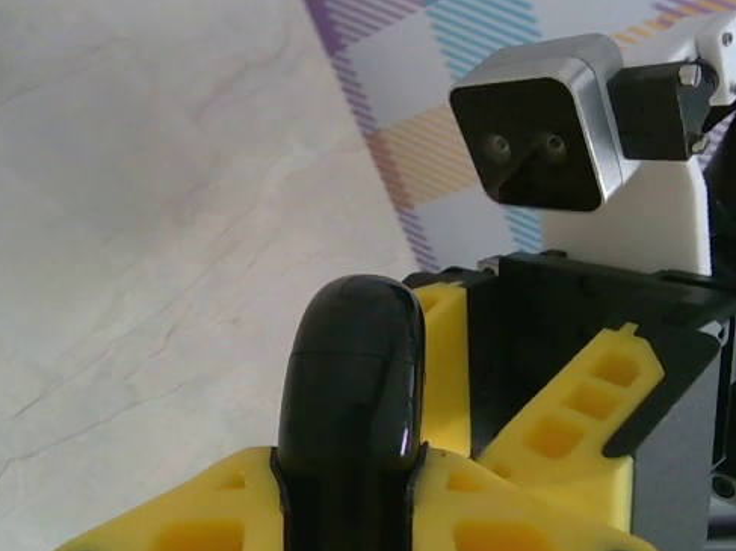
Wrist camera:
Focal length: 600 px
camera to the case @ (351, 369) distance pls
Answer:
81 millimeters.
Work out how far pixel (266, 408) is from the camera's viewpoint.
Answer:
342 millimeters.
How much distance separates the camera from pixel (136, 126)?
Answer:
306 millimeters.
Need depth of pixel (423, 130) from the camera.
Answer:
599 millimeters.
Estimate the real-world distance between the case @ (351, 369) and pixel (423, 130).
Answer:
545 millimeters.
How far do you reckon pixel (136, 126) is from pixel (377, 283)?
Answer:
258 millimeters.
